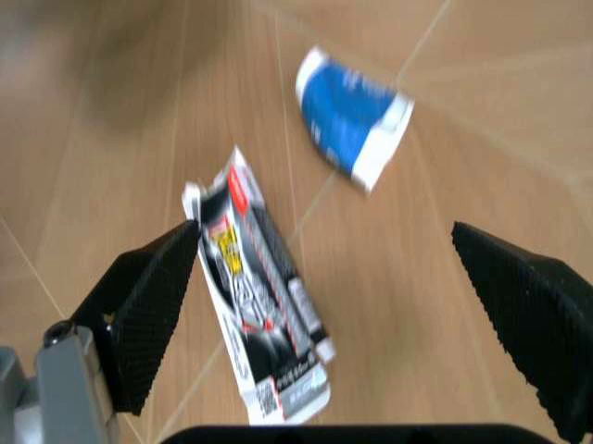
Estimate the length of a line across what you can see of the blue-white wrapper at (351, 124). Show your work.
Actual span ≈ 11.8 cm
Endpoints: (295, 94), (396, 149)
Span in pixels = √((396 - 295)² + (149 - 94)²) = 115 px
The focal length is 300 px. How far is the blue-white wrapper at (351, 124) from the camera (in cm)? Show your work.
Depth = focal length × actual span / span in pixels = 300 × 11.8 / 115 = 30.8 cm
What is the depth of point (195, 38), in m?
0.46
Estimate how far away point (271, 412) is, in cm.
23.8
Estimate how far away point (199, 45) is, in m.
0.46
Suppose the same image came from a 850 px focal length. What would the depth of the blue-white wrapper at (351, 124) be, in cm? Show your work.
Depth = focal length × actual span / span in pixels = 850 × 11.8 / 115 = 87.2 cm
